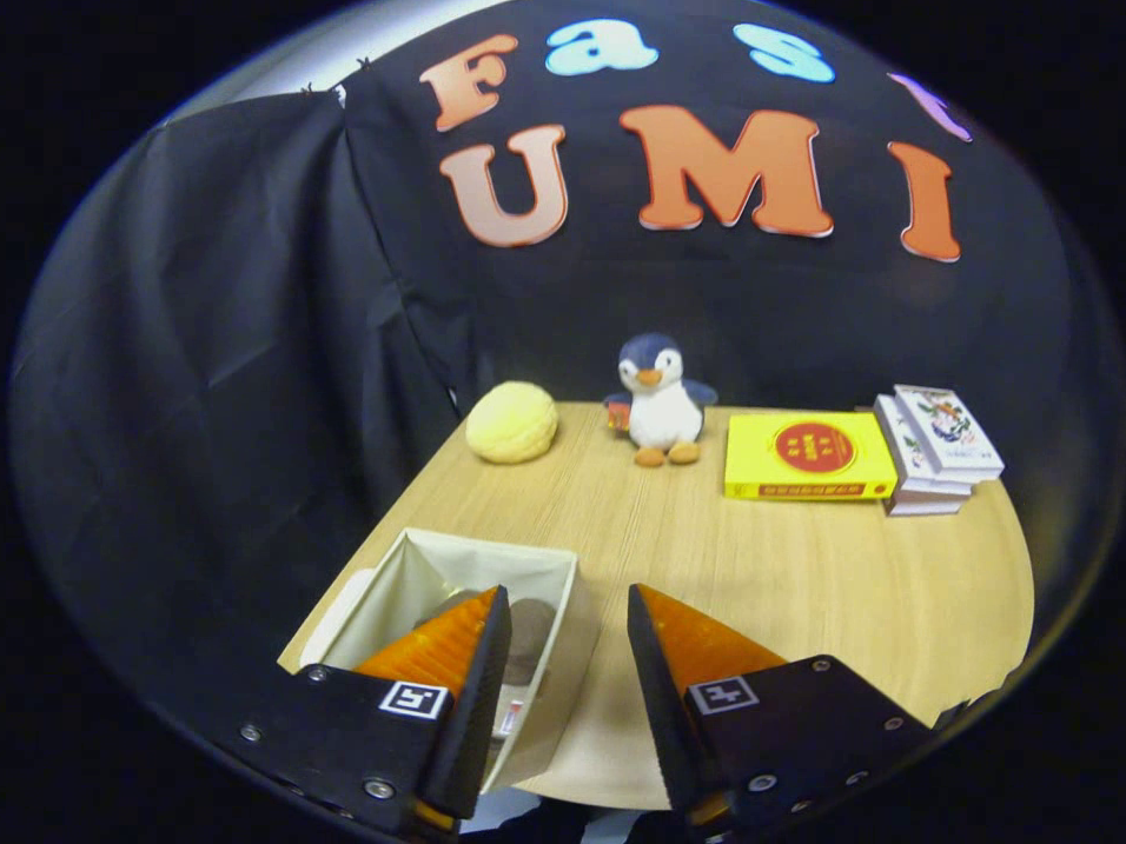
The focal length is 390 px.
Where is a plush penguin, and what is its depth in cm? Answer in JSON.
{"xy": [662, 400], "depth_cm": 59.3}
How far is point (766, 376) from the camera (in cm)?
73.4
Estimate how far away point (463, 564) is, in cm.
36.6
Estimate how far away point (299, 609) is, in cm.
77.3
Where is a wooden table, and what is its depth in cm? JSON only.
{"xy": [800, 585], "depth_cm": 38.0}
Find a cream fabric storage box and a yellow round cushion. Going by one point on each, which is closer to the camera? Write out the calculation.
Cream fabric storage box: at (541, 573), depth ≈ 32.5 cm
Yellow round cushion: at (511, 422), depth ≈ 64.7 cm
Depths: 32.5 < 64.7
Closer to the camera: cream fabric storage box
